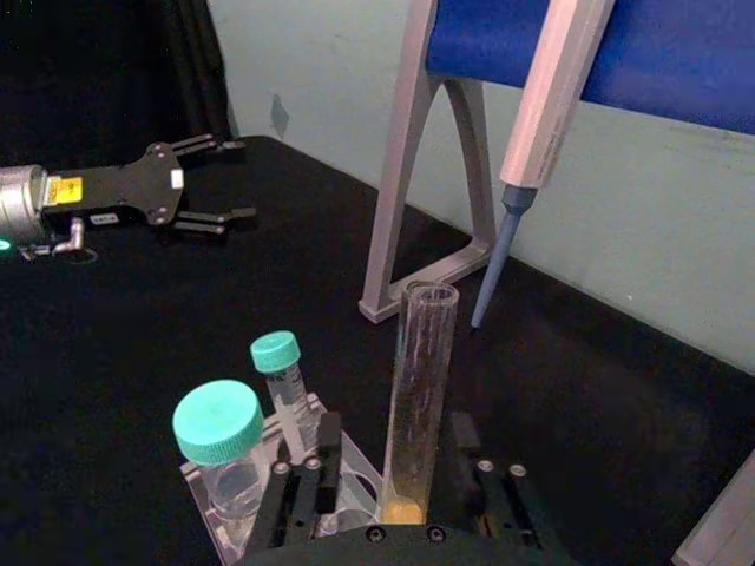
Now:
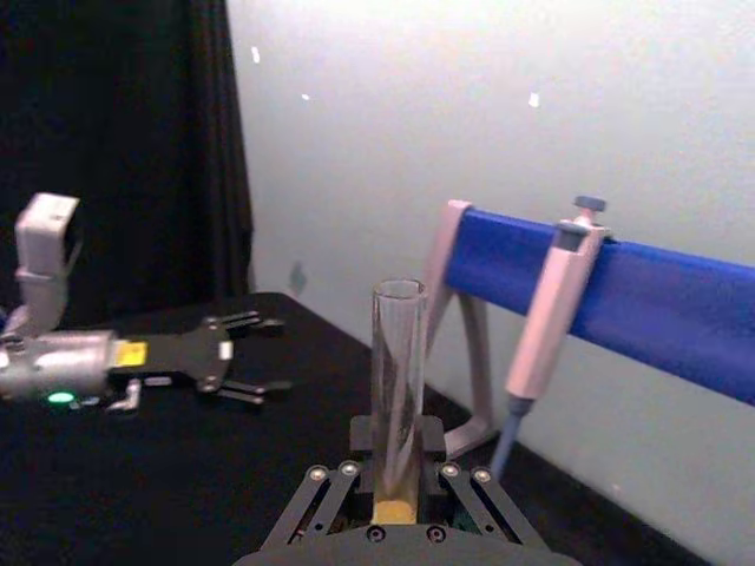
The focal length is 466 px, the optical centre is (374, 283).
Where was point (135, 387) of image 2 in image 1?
[76, 226]
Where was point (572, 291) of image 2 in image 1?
[587, 33]
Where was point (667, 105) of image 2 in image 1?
out of view
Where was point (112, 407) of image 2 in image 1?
[55, 250]
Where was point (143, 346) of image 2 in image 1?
[80, 180]
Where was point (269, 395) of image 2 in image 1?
[232, 224]
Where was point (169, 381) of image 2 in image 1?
[116, 218]
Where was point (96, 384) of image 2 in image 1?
[32, 228]
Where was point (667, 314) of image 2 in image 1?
[721, 42]
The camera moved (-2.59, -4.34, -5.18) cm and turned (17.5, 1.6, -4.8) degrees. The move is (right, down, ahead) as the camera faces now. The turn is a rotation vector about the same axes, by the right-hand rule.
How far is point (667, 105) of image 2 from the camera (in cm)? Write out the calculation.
Same point in image 1: out of view, so can't triangulate
Depth: about 35.1 cm
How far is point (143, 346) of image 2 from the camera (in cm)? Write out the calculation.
Same point in image 1: (80, 180)
Lens distortion: small
Without the rotation = (80, 180) rotated by (-17.5, -1.6, 4.8) degrees = (74, 299)
Disparity in x = 74 - 143 = -69 px
Pixels from centre = 74 - 374 = -300 px
Depth = (focal length * move right - pixels from centre * move ahead) / disparity = (466 * (-2.59) - (-300) * (-5.18)) / (-69) = (-1206.94 - 1554) / (-69) = -2760.94 / (-69) = 40.0 cm
